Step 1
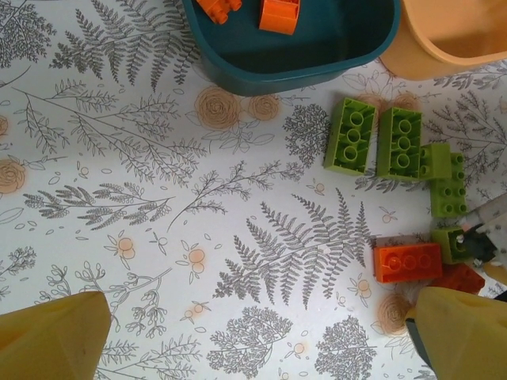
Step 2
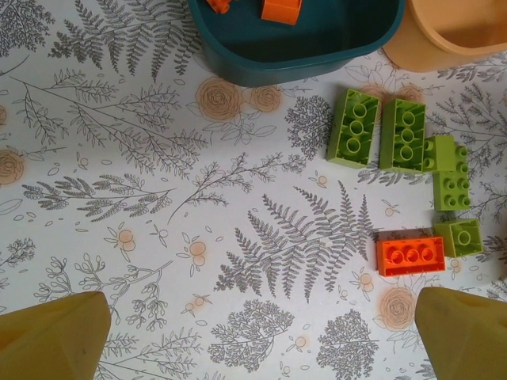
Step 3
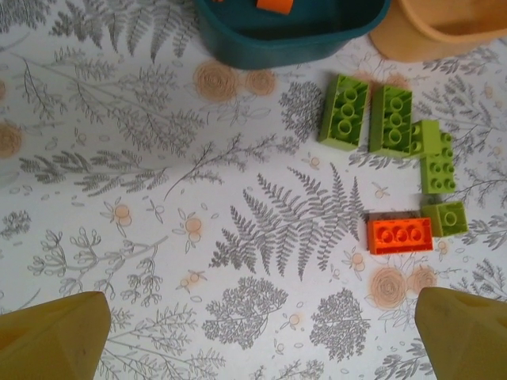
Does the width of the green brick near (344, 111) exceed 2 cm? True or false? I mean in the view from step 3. true
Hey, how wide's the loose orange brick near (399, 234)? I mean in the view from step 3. Around 3 cm, I'd say.
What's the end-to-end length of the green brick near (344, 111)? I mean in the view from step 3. About 7 cm.
